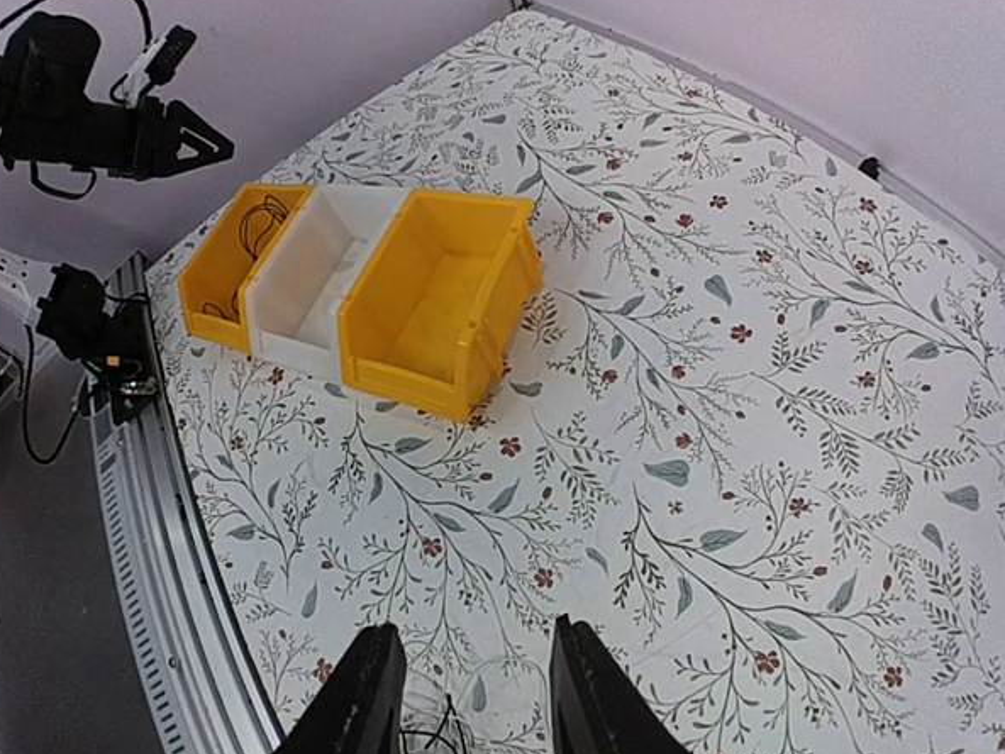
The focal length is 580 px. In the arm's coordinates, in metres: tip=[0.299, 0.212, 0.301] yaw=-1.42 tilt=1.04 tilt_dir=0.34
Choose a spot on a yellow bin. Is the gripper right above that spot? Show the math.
Yellow bin: pixel (431, 312)
Going straight down, the gripper lands at: (612, 664)
Error right in the image ≈ -0.126 m
Error up in the image ≈ 0.306 m
Image right, in the arm's axes = (cos(yaw), sin(yaw)) = (cos(-1.42), sin(-1.42)) = (0.150, -0.989)
Image up, in the arm's axes = (-sin(yaw), cos(yaw)) = (0.989, 0.150)
Move = error right × image right + error up × image up = -0.126 × (0.150, -0.989) + 0.306 × (0.989, 0.150) = (0.284, 0.171) m
New position = tip + move = (0.299, 0.212) + (0.284, 0.171) = (0.583, 0.383) m
Distance to move = √(0.284² + 0.171²) = 0.332 m
Lined up (within 0.02 m)? 0.332 ≥ 0.02, so no
